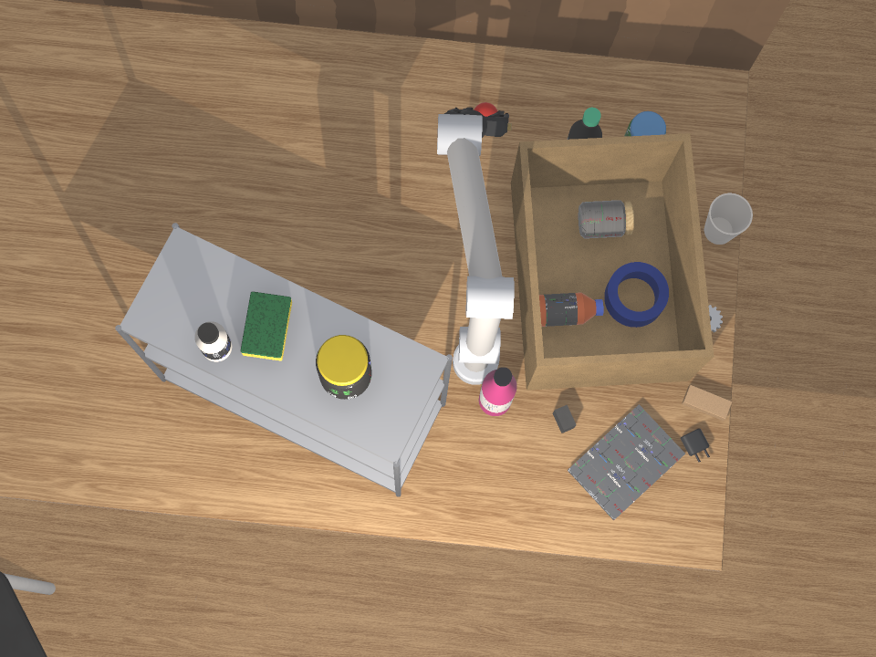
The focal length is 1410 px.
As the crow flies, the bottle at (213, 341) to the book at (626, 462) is 2.8 ft.
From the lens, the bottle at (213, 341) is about 6.8 ft away.
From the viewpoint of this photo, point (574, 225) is 8.7 ft away.
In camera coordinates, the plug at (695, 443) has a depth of 8.4 ft.
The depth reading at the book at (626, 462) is 8.3 ft.
